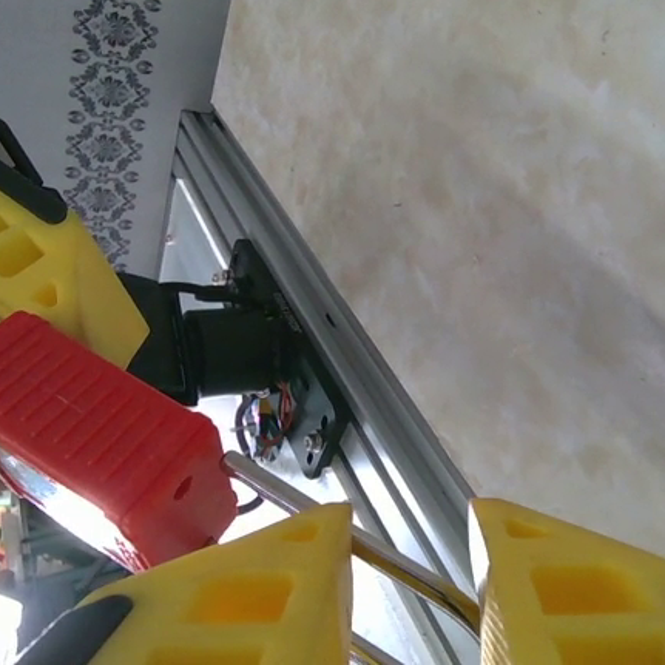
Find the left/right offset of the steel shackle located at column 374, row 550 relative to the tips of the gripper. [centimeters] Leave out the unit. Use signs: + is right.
-0.5
